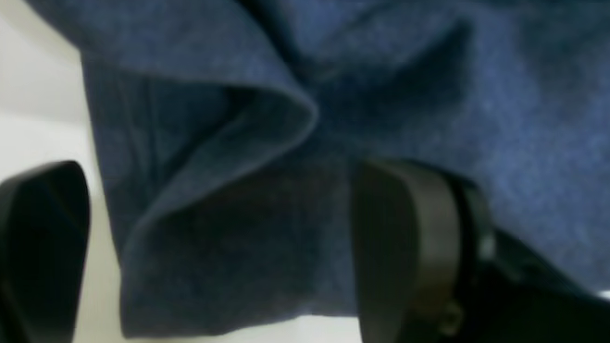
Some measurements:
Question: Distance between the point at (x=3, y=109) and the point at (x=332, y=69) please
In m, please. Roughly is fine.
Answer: Around 0.11 m, point to point.

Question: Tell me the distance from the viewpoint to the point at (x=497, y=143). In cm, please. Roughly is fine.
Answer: Maybe 14 cm.

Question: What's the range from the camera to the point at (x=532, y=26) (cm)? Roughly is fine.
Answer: Close to 15 cm.

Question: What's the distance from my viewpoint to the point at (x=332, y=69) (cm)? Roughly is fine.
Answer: 13 cm, roughly.

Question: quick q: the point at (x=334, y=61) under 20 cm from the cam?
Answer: yes

